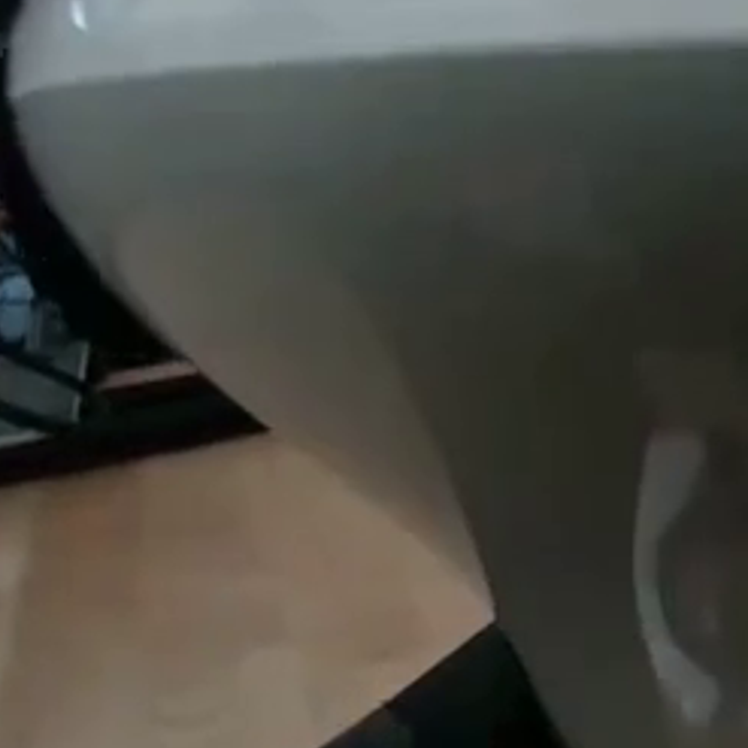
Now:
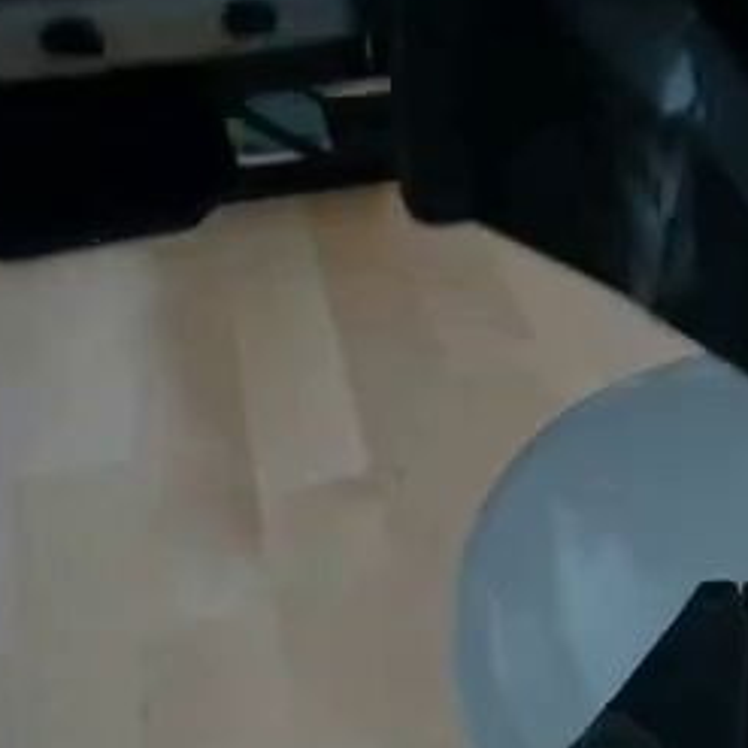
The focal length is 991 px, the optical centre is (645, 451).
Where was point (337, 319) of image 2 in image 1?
[10, 623]
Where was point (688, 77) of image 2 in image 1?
moved
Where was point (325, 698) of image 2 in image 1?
out of view
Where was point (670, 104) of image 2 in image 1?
moved
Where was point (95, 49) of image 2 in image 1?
moved
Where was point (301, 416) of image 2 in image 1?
out of view
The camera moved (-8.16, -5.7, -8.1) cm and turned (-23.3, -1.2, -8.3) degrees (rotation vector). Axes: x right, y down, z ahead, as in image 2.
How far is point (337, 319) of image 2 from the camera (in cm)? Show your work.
Same point in image 1: (10, 623)
Lens distortion: small
Without the rotation = (10, 623) rotated by (23.3, 1.2, 8.3) degrees = (31, 120)
Parallax in x = 31 - 337 = -306 px
Pixels from centre = 31 - 645 = -614 px
Depth = (focal length * move right - pixels from centre * move ahead) / parallax = (991 * (-8.16) - (-614) * (-8.1)) / (-306) = (-8086.56 - 4973.4) / (-306) = -13059.96 / (-306) = 42.7 cm
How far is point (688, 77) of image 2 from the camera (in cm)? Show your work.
Same point in image 1: it moved, so can't triangulate
Estimated depth ~ 11.3 cm
